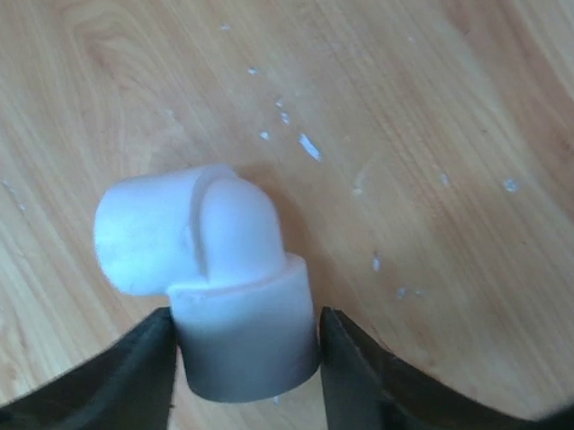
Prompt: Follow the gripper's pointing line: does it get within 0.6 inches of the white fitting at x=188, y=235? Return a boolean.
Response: False

